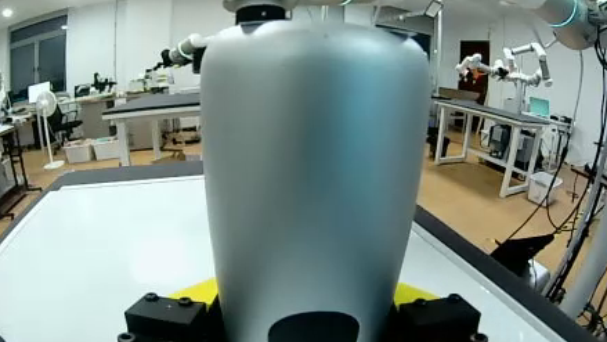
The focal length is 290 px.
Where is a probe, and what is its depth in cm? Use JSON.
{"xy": [307, 198], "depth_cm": 6.1}
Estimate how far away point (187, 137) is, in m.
4.002
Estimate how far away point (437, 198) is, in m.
2.327
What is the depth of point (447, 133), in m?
4.782
